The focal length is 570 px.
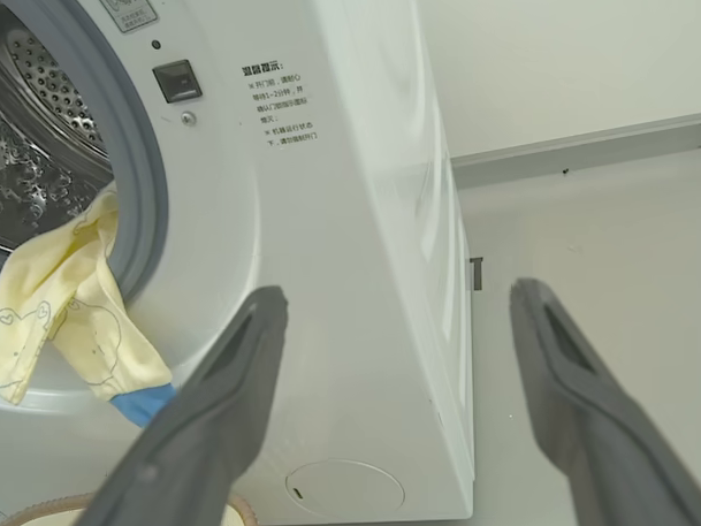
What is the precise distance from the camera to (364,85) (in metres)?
0.323

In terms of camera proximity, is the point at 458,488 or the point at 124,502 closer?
the point at 124,502

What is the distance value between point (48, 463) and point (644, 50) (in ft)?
3.105

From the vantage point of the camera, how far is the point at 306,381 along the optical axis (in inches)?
17.37

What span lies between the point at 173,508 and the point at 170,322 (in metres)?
0.398

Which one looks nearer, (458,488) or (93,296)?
(93,296)

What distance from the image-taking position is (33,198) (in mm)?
599

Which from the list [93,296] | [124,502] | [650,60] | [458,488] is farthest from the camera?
[650,60]

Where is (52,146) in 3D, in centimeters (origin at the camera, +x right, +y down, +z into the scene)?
(-33.2, -13.0, 64.8)

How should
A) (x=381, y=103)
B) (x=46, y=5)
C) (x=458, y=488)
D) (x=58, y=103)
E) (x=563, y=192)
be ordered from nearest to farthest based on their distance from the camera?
1. (x=46, y=5)
2. (x=381, y=103)
3. (x=458, y=488)
4. (x=58, y=103)
5. (x=563, y=192)

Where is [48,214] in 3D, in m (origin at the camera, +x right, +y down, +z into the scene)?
(-0.304, -0.050, 0.591)

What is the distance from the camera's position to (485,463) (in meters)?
0.610

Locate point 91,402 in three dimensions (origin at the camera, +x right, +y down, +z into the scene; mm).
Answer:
(-219, 117, 505)

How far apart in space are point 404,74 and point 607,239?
525mm

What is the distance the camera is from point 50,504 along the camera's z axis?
0.548 meters

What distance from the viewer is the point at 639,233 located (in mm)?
834

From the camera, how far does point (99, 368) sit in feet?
1.479

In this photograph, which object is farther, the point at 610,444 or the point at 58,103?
the point at 58,103

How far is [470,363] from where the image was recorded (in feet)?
2.221

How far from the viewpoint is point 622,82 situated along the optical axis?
86.5 centimetres

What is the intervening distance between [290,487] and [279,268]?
0.863 ft

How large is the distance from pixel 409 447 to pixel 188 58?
34.1 centimetres

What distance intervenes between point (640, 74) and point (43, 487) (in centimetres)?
96.9
